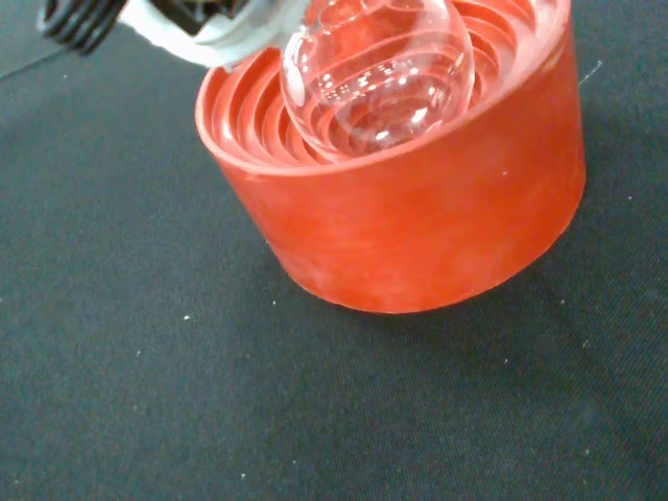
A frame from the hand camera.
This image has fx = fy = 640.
[request] If I drew a straight line from the spot at (603, 320) to the bulb at (378, 73), how long would it be?
[reply] 7.9 cm
[request] Find the depth of the bulb at (378, 73).
[reply] 15.9 cm
[request] Range to the spot at (235, 102)?
[reply] 17.8 cm
[request] Would you say the spot at (497, 50) or the spot at (553, 58) is farther from the camera?
[reply] the spot at (497, 50)
[request] From this vantage point, how far off is the spot at (603, 320)?
[reply] 14.5 cm
[request] How far does the camera sit from the spot at (401, 252)?
[reply] 14.8 cm
[request] Who is nearer to the camera, the spot at (213, 284) or the spot at (366, 173)?
[reply] the spot at (366, 173)
